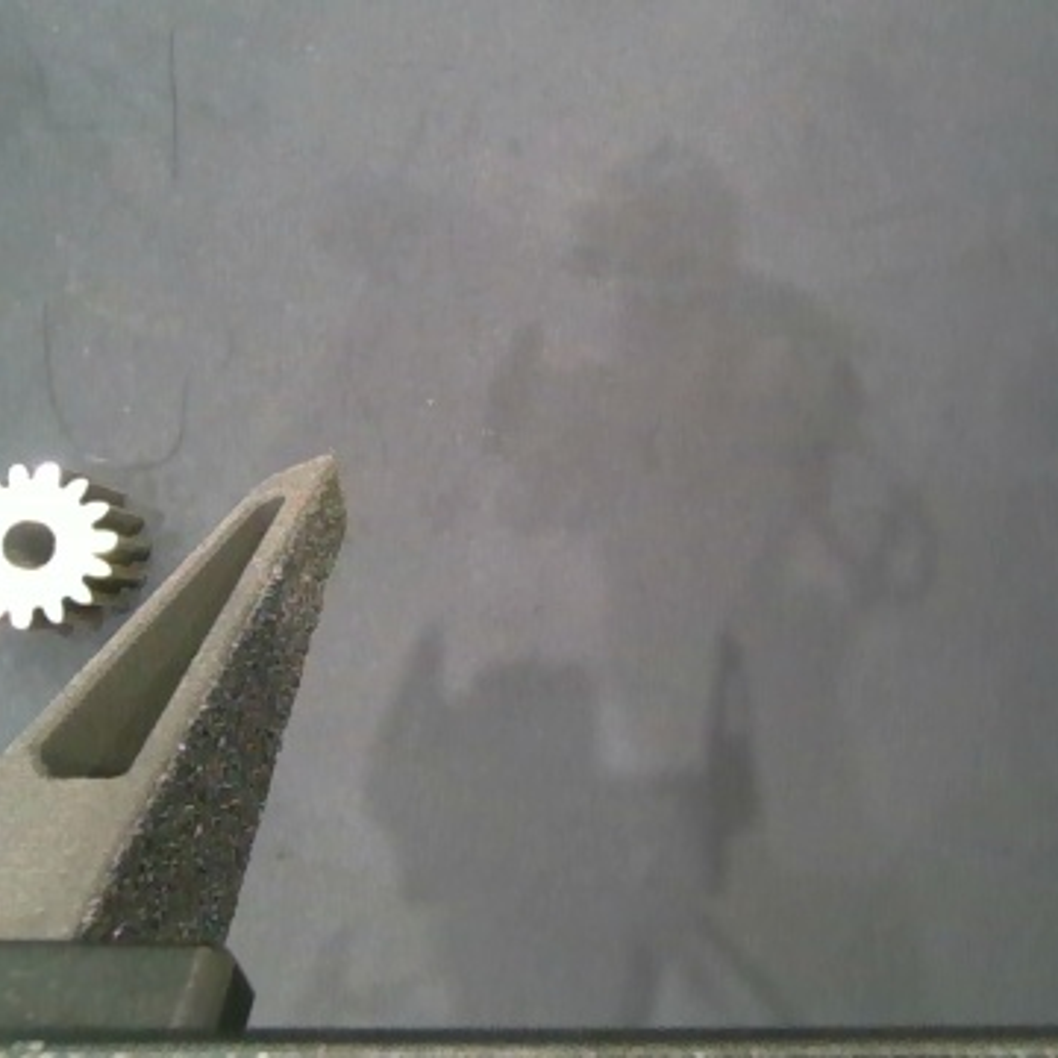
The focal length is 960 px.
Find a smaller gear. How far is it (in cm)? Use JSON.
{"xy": [51, 556], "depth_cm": 30.8}
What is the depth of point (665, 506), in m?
0.345
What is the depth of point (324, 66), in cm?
34.9
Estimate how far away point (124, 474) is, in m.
0.325
